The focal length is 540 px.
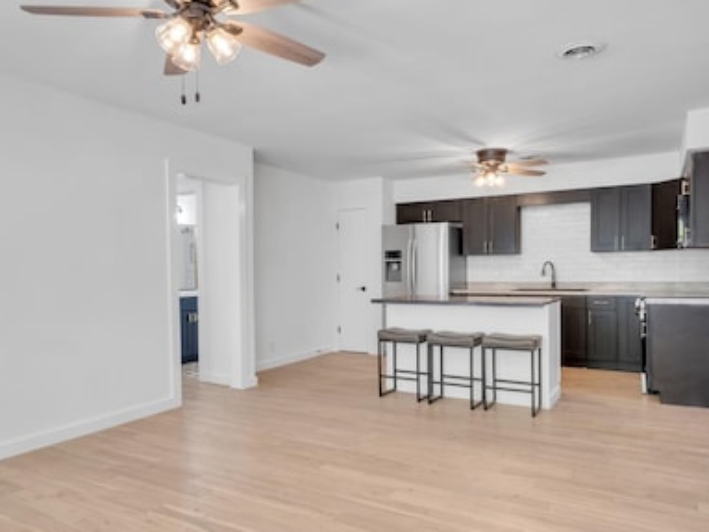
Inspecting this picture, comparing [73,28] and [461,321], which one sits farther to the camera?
[461,321]

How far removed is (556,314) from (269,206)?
3576 mm

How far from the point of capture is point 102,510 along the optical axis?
2.76 meters

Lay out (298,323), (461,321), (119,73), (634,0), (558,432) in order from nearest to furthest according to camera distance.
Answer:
1. (634,0)
2. (119,73)
3. (558,432)
4. (461,321)
5. (298,323)

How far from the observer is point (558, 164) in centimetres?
689

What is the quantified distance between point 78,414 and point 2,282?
1.15 m

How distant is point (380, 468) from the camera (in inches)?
134

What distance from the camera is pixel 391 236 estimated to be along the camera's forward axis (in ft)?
24.7

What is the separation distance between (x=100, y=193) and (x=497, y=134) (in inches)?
141

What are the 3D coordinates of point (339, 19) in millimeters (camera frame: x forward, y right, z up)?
(2757, -84, 1257)

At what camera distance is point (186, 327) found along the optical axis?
7140 mm

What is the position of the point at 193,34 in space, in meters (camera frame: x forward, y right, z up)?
(2.21, -0.67, 0.96)

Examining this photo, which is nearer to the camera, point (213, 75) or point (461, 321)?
point (213, 75)

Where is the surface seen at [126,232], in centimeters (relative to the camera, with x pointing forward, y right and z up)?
(431, -186, 27)

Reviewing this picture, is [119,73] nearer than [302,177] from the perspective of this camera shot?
Yes

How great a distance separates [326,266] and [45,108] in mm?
4739

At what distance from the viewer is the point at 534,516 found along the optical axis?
278cm

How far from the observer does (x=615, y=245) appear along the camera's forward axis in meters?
6.63

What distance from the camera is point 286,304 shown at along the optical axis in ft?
23.2

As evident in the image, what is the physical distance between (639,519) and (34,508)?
3071 mm

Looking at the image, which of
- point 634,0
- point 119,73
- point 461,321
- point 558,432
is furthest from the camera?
point 461,321

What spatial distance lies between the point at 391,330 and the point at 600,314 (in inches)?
107

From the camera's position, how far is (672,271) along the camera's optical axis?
6583 mm
